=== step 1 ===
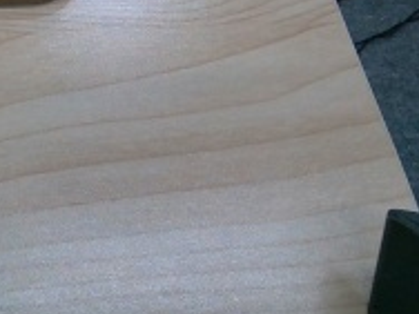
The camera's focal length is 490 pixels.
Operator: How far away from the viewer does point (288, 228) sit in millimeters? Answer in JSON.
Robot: {"result_mm": 112}
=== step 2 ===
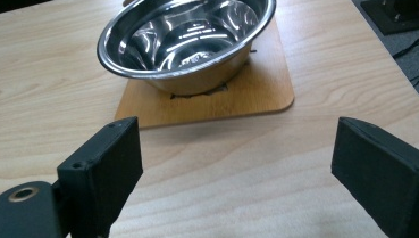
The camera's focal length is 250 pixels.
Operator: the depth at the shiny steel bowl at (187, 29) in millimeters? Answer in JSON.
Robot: {"result_mm": 233}
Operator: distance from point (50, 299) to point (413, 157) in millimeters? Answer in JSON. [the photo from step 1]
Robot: {"result_mm": 1006}
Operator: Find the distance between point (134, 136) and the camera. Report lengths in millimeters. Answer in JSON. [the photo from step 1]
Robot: {"result_mm": 117}
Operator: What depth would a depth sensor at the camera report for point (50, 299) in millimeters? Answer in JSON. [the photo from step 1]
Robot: {"result_mm": 92}
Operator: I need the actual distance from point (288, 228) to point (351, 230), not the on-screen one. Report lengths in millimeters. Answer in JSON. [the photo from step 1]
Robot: {"result_mm": 14}
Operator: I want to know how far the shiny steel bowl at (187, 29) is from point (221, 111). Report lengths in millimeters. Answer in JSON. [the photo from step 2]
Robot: {"result_mm": 102}
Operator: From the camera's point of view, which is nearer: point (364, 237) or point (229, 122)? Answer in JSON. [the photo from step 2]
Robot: {"result": "point (364, 237)"}
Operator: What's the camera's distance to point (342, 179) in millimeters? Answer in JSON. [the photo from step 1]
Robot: {"result_mm": 121}
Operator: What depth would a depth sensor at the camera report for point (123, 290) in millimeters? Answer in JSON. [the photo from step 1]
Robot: {"result_mm": 97}
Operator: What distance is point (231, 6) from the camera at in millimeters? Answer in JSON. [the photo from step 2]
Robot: {"result_mm": 215}
